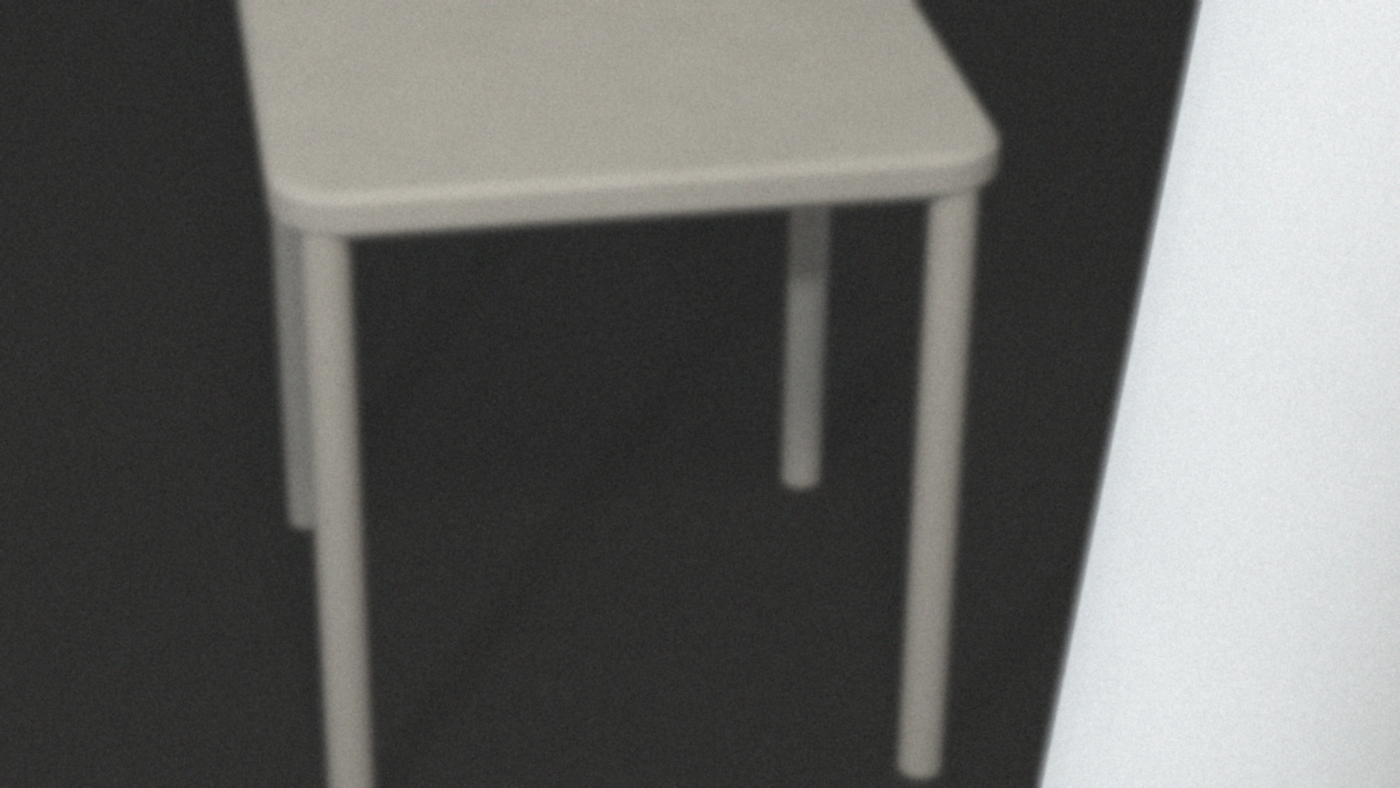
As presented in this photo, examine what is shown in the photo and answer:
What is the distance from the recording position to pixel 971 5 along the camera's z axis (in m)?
3.28

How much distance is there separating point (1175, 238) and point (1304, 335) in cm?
2.0

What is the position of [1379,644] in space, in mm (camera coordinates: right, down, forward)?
(65, 24, 302)

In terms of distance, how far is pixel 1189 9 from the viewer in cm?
327.6

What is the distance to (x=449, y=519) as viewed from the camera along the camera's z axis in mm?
2376

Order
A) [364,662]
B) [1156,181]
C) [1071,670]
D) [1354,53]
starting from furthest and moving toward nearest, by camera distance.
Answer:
[1156,181] → [364,662] → [1071,670] → [1354,53]

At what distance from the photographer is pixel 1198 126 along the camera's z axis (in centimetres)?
29.9

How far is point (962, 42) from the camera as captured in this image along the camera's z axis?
3.19 metres

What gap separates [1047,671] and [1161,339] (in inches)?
75.73

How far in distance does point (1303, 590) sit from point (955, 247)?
1.61 metres

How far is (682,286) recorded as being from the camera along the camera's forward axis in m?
2.71

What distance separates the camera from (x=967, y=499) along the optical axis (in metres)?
2.41

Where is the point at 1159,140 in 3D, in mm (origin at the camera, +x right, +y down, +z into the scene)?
(437, -241, 2991)

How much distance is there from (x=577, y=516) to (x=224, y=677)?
1.063 ft

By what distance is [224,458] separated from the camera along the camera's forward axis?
96.43 inches

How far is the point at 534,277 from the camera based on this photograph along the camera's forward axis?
272.4cm

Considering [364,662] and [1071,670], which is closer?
[1071,670]

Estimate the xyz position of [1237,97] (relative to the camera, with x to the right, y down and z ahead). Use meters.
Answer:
(0.050, -0.027, 0.290)

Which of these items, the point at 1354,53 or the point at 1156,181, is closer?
the point at 1354,53

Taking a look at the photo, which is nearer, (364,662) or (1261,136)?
(1261,136)

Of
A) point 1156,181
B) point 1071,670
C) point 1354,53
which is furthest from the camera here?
point 1156,181

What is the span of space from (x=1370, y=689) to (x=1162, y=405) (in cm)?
3.4

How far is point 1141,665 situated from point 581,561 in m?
2.01
